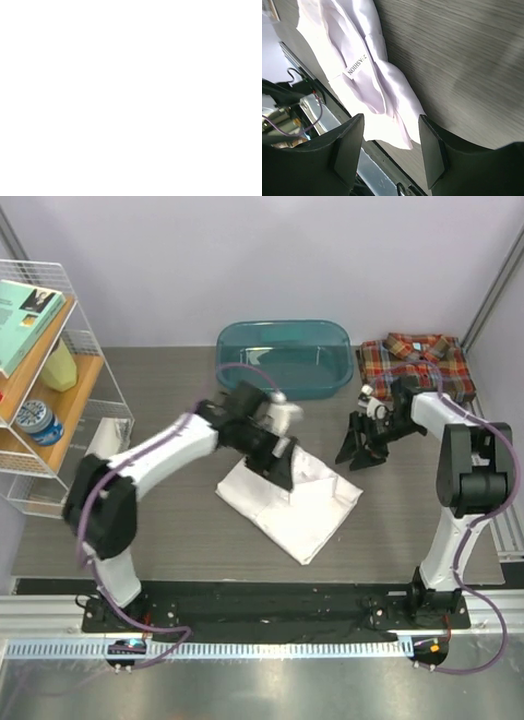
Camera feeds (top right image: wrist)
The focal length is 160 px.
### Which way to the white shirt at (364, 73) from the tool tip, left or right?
Left, judging by the image.

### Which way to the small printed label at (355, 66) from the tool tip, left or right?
Left, judging by the image.

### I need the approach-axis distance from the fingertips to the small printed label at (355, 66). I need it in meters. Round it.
About 0.09 meters.

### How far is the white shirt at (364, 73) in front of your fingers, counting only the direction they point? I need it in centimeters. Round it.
8 centimeters.

